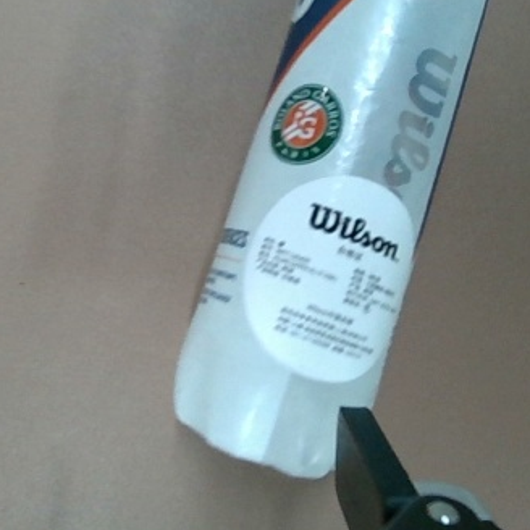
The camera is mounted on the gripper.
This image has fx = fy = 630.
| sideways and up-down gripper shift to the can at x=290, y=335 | Right: 4 centimeters and up: 1 centimeter |
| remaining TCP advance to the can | 5 centimeters |
